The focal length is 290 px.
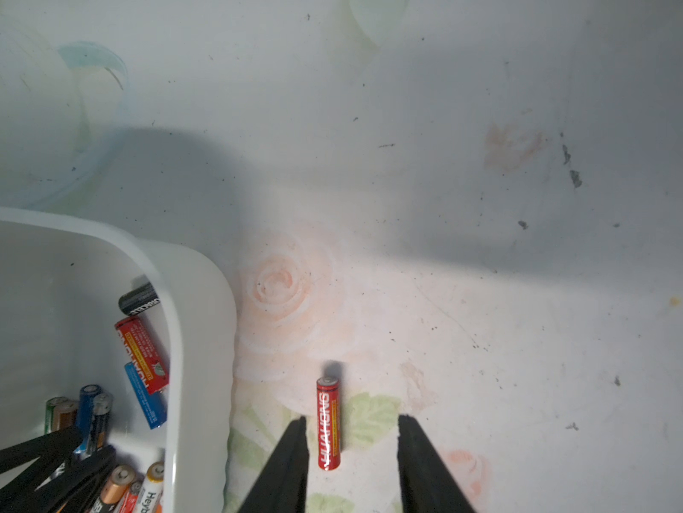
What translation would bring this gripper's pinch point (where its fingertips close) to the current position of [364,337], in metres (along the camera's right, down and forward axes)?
(0.013, -0.007, 0.078)

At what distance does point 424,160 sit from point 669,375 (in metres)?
0.165

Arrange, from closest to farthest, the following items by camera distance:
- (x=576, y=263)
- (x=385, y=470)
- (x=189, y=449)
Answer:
(x=189, y=449), (x=576, y=263), (x=385, y=470)

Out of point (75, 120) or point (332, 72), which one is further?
point (75, 120)

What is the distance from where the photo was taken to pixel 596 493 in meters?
0.155

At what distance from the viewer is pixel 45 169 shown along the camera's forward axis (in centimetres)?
20.5

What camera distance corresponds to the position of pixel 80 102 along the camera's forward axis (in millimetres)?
198

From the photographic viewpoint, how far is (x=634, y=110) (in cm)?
14.5

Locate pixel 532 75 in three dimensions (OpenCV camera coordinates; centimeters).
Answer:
(10.0, -8.8, 15.2)

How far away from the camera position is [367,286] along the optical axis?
17.0 cm

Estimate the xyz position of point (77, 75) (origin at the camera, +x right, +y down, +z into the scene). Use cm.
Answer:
(-18.0, -11.4, 19.8)

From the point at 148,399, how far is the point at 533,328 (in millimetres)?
239

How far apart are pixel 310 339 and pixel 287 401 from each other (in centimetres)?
4.1

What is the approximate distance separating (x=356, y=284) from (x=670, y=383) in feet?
0.560

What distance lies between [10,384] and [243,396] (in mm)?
196

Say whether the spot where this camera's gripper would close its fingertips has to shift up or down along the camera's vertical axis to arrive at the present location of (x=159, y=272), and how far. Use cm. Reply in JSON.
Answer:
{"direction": "up", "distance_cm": 4.6}

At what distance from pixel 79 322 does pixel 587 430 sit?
330 mm

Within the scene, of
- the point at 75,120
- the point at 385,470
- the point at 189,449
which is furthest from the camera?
the point at 75,120

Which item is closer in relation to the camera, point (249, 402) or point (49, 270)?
point (249, 402)

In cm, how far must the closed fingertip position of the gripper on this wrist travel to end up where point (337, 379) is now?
7.8

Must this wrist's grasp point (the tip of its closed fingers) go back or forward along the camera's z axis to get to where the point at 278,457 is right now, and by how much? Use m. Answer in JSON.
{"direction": "back", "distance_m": 0.020}

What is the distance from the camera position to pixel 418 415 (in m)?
0.168

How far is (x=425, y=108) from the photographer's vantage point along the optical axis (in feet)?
0.528

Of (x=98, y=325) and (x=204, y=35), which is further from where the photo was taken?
(x=98, y=325)

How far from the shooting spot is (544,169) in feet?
0.501

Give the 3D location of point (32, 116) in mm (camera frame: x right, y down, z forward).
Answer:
(-219, -92, 205)

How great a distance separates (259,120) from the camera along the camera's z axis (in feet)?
0.581
